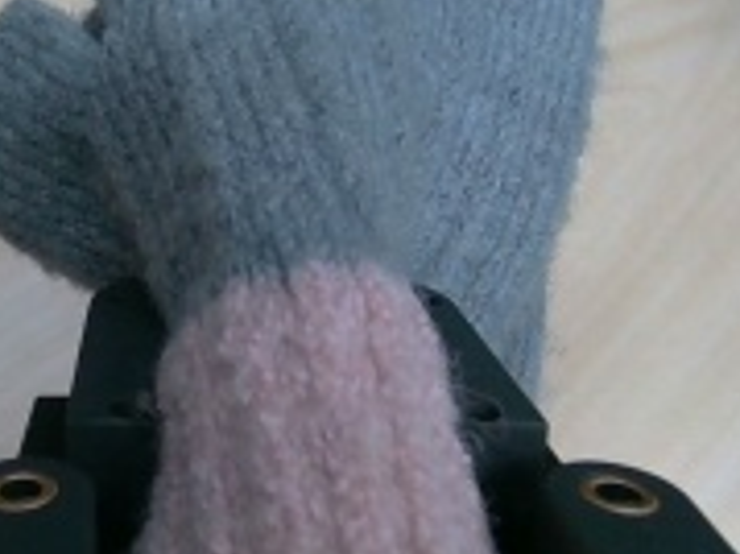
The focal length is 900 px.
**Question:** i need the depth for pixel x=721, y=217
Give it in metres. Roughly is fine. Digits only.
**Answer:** 0.33

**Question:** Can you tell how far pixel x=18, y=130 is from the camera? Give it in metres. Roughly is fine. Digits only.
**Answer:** 0.11

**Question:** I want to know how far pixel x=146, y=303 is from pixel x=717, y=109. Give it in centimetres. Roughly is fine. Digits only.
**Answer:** 30

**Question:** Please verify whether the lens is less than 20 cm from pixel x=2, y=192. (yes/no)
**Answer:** Yes

